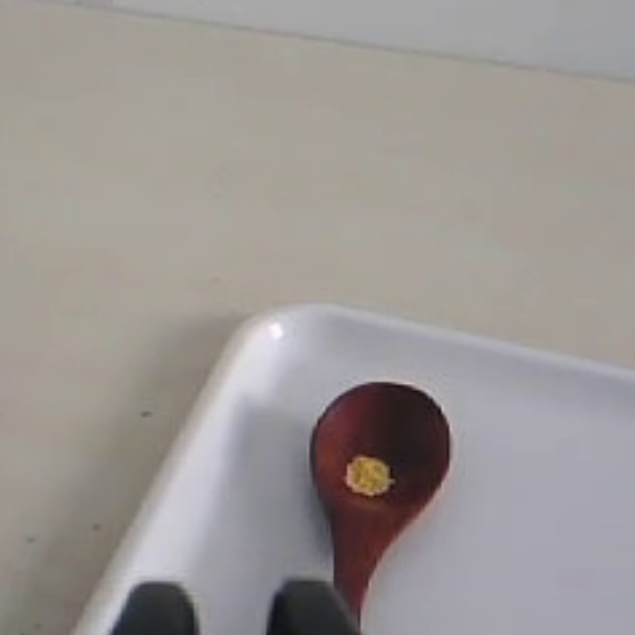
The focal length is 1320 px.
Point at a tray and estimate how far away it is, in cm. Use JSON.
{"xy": [620, 614], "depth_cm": 36.6}
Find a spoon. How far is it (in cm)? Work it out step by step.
Position in the image: (380, 439)
Edges: (310, 458), (412, 519)
Span in pixels = sqrt((412 - 310)**2 + (519 - 458)**2) = 119 px
True span ~ 3.6 cm
Depth = focal length * true span / span in pixels = 1320 * 3.6 / 119 = 39.9 cm
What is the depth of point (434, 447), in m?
0.40
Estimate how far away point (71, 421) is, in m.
0.42
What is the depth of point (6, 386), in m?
0.43
